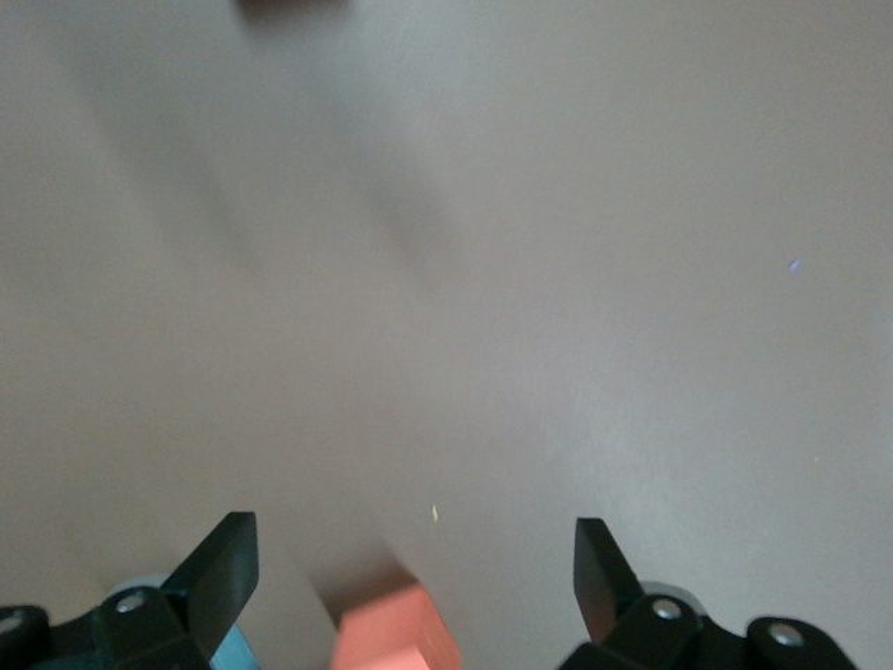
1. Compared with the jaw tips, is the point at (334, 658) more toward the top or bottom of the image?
Bottom
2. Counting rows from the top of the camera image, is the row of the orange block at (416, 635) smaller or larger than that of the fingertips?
Larger
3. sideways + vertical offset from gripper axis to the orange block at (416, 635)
1.0 centimetres left, 12.7 centimetres down
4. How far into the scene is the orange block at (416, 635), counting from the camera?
About 32.0 centimetres
